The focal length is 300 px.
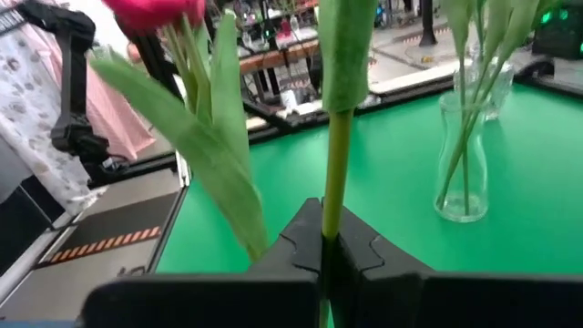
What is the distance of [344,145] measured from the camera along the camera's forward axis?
0.072m

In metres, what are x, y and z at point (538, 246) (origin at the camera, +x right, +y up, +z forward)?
(0.251, -0.086, 0.294)

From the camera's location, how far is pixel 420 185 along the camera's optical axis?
1.397ft

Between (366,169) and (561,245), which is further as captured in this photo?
(366,169)

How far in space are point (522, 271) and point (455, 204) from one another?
9.3 cm

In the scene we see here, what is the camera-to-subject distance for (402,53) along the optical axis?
3891mm

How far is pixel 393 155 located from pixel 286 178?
0.194m

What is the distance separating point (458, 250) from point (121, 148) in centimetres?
353.5

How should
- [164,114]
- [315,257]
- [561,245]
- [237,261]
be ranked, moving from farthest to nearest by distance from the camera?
1. [237,261]
2. [561,245]
3. [164,114]
4. [315,257]

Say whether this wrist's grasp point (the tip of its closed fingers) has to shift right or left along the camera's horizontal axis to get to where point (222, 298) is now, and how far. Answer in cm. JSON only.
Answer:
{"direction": "left", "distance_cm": 1.8}

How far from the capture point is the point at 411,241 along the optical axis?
342 mm

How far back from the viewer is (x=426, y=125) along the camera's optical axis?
575 millimetres

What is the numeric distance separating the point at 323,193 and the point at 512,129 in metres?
0.334

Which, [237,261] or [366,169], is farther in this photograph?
[366,169]

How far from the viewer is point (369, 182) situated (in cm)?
46.2

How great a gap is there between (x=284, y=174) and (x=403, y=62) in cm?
348.9

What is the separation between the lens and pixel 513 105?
1.825 ft

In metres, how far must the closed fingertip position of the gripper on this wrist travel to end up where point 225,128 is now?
0.048

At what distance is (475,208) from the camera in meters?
0.342

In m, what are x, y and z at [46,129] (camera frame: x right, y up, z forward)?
(-1.963, 0.255, 2.350)

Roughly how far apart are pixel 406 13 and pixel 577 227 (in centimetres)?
550.3

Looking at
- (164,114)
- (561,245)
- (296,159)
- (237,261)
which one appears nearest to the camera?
(164,114)

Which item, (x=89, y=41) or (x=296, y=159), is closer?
(x=296, y=159)

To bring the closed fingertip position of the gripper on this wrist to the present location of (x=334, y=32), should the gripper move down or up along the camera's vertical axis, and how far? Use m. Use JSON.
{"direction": "up", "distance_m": 0.046}

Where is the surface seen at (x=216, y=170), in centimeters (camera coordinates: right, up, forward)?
(-2.8, -0.4, 11.2)

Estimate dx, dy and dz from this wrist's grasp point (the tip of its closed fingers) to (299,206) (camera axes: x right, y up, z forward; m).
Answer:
(0.003, -0.051, 0.348)

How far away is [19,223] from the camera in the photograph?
2154 mm
